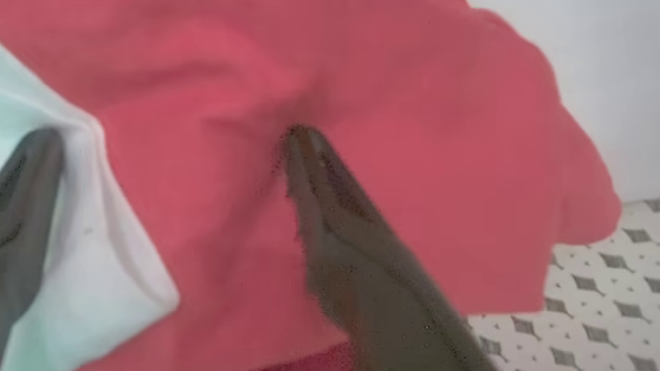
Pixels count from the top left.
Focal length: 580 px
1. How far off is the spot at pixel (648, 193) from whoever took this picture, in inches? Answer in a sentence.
The camera sees the spot at pixel (648, 193) at a depth of 8.7 in.
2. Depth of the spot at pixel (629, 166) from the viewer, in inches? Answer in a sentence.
Along the camera's viewing axis, the spot at pixel (629, 166) is 8.7 in out.
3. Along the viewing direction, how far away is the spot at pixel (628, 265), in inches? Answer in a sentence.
The distance between the lens and the spot at pixel (628, 265) is 8.4 in.
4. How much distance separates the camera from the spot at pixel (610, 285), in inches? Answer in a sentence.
The spot at pixel (610, 285) appears at a camera distance of 8.3 in.
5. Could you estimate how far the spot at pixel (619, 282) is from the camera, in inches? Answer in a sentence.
The distance between the lens and the spot at pixel (619, 282) is 8.3 in.
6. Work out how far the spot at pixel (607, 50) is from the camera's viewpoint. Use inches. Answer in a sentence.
The spot at pixel (607, 50) is at a depth of 8.0 in.
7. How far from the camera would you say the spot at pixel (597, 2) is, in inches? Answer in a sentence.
The spot at pixel (597, 2) sits 7.7 in from the camera.
